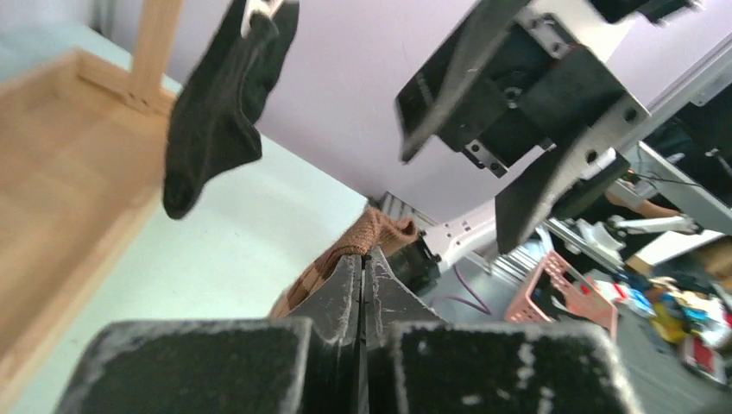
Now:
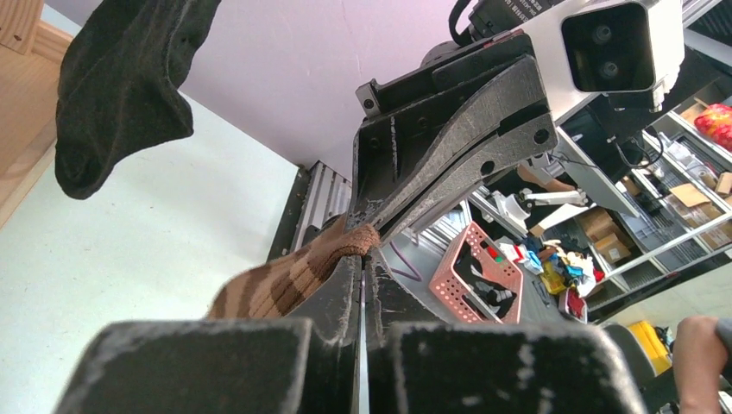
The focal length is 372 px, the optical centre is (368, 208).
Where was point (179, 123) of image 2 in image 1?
[251, 149]
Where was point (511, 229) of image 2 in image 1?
[603, 262]
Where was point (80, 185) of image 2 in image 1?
[179, 208]
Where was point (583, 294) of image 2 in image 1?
[711, 343]
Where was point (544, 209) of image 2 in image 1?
[641, 237]
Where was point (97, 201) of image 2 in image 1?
[194, 228]
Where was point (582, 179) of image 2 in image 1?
[682, 201]
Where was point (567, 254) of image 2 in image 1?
[683, 293]
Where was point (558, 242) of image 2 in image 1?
[670, 280]
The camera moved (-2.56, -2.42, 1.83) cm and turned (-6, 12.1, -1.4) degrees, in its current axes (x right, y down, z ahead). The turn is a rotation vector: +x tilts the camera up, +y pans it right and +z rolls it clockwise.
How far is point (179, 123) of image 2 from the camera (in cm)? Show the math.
In image 1: (251, 149)
Lens distortion: small
Corrected for the turn = (251, 149) rotated by (6, -12.1, 1.4) degrees = (155, 96)
Parallax in y = 96 − 123 = -27 px
Pixels from centre = 96 − 208 = -112 px
Depth = (focal length × move down − pixels from centre × move ahead) / parallax = (372 × (-2.42) − (-112) × 1.83) / (-27) = (-900.24 − (-204.96)) / (-27) = -695.28 / (-27) = 25.8 cm
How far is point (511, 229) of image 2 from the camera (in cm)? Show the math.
In image 1: (603, 262)
Lens distortion: small
Corrected for the turn = (603, 262) rotated by (6, -12.1, 1.4) degrees = (502, 223)
Parallax in x = 502 − 511 = -9 px, too small to triangulate
Depth by eye ≈ 145.4 cm
